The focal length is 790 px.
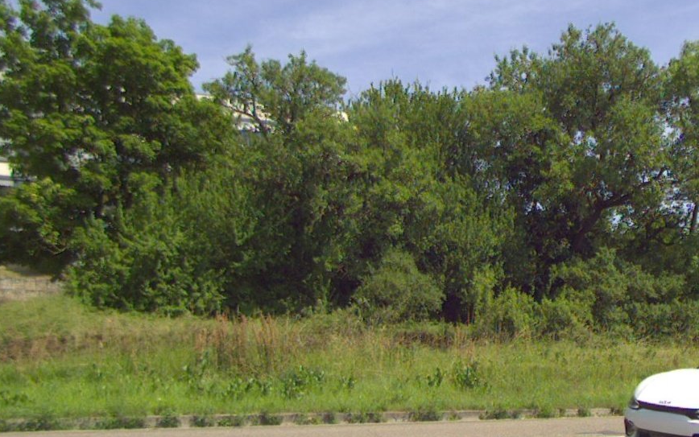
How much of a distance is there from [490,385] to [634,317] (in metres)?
11.0

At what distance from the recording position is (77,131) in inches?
1173

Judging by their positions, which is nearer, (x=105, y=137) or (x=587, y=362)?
(x=587, y=362)

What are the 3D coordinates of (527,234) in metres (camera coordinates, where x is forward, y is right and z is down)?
(29.82, 6.77, 0.56)

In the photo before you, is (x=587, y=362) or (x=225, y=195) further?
(x=225, y=195)

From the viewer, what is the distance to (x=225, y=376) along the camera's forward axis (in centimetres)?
1419

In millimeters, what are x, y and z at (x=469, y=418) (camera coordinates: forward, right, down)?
(12058, 1881, 2992)

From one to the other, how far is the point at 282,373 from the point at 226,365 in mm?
2097

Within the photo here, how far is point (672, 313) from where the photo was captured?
964 inches

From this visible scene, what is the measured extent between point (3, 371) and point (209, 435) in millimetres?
5718

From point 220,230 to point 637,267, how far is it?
45.7 feet

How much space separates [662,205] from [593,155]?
4.29 meters

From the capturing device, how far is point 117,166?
98.2 ft

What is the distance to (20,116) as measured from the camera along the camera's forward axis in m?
28.8

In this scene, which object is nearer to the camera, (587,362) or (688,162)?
(587,362)

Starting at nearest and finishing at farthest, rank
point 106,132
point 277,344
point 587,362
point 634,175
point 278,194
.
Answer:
point 277,344 < point 587,362 < point 634,175 < point 278,194 < point 106,132

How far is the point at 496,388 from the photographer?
1505cm

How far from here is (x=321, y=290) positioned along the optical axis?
85.5 ft

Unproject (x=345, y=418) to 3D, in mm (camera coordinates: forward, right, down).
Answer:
(12030, -64, 2951)

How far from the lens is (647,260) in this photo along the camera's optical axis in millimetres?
27506

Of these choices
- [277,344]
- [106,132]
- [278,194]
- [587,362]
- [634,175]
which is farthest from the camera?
[106,132]

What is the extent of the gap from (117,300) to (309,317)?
688cm

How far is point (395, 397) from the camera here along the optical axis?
12917 millimetres
